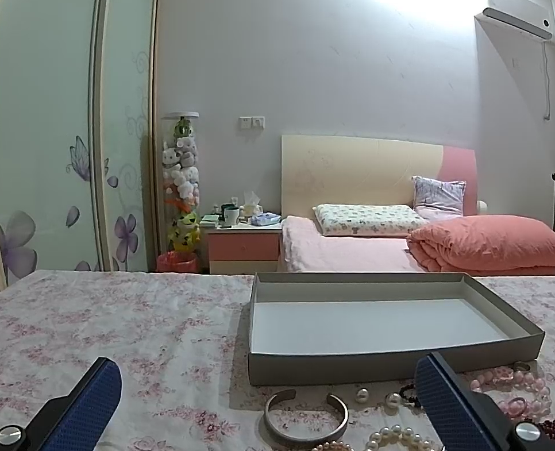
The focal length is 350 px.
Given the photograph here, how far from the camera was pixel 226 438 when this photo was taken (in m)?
0.226

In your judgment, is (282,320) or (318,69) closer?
(282,320)

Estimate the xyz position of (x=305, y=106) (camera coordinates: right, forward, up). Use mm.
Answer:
(197, 2349, 820)

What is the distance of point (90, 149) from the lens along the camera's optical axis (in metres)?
1.474

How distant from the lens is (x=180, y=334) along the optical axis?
37.9cm

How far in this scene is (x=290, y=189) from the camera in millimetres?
2372

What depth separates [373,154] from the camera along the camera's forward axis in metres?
2.357

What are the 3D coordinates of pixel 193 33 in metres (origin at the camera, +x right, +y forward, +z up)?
(-0.579, 2.206, 1.376)

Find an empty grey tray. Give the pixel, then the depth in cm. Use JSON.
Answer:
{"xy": [390, 362], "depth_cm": 29.1}

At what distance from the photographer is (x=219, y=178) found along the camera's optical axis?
2.412 m

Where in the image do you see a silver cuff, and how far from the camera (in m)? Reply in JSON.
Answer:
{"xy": [307, 419], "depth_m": 0.252}

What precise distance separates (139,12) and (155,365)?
89.75 inches

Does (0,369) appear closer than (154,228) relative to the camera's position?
Yes

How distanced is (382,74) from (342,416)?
2.514m

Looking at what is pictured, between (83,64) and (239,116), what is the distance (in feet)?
3.926

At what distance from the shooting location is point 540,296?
0.479 m

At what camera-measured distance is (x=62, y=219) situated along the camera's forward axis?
1255 millimetres

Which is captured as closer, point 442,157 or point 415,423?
point 415,423

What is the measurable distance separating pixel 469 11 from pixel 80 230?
3139mm
